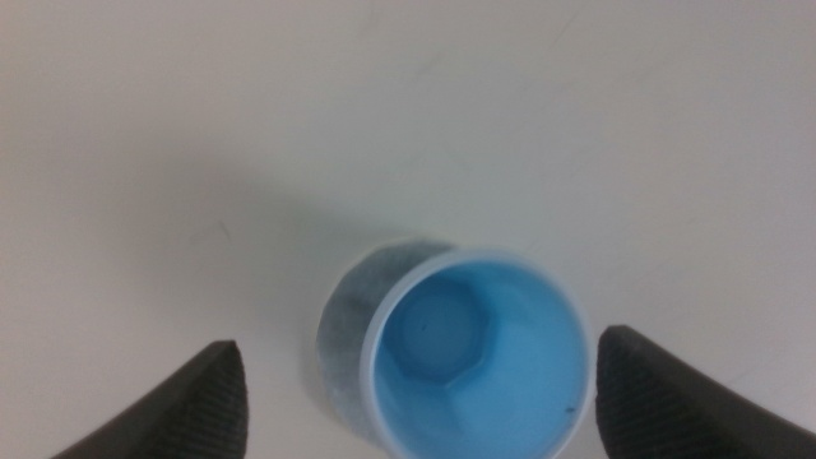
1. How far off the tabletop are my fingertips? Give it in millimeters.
around 135 millimetres
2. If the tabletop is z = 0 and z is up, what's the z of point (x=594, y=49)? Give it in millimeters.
around 0 millimetres
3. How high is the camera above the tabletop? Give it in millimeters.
around 253 millimetres
